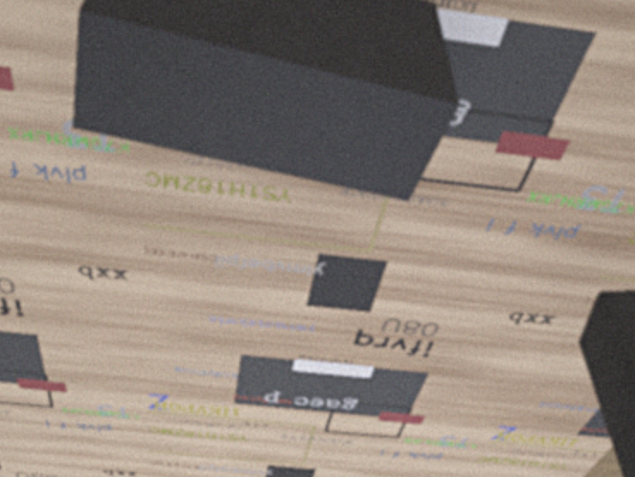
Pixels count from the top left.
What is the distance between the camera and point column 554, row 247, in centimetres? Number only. 24.6
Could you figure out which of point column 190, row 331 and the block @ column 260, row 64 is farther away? point column 190, row 331
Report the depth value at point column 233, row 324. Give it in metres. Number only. 0.279
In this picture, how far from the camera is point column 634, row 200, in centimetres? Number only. 23.0
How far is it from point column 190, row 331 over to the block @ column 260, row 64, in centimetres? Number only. 16.2
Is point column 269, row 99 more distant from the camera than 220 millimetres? no
